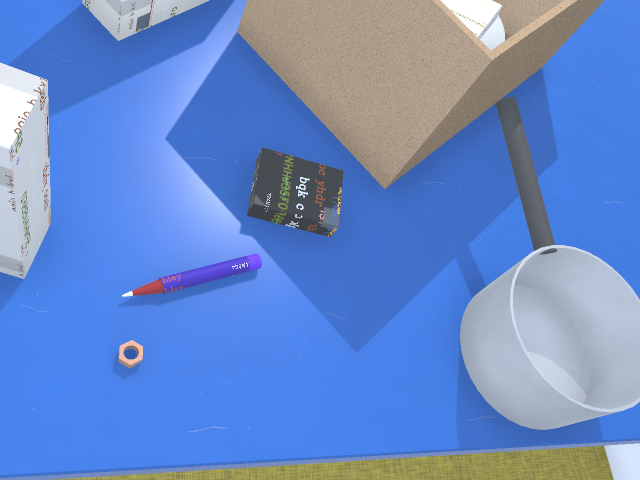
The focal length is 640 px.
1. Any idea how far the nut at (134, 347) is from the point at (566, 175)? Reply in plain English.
Straight-line distance, the nut at (134, 347) to the point at (566, 175): 60.0 cm.
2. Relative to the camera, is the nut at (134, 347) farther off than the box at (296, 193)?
No.
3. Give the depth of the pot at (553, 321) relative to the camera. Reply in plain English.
In this image, the depth of the pot at (553, 321) is roughly 73.0 cm.
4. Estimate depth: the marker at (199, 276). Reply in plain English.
The camera's distance to the marker at (199, 276) comes out to 59.5 cm.
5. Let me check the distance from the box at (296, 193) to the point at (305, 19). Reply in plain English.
The box at (296, 193) and the point at (305, 19) are 18.7 cm apart.
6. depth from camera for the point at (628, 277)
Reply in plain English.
The photo places the point at (628, 277) at a depth of 80.9 cm.
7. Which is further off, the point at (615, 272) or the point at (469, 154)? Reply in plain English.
In this photo, of the point at (615, 272) and the point at (469, 154), the more distant one is the point at (469, 154).
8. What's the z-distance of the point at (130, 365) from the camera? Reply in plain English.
The distance between the lens and the point at (130, 365) is 54.3 cm.
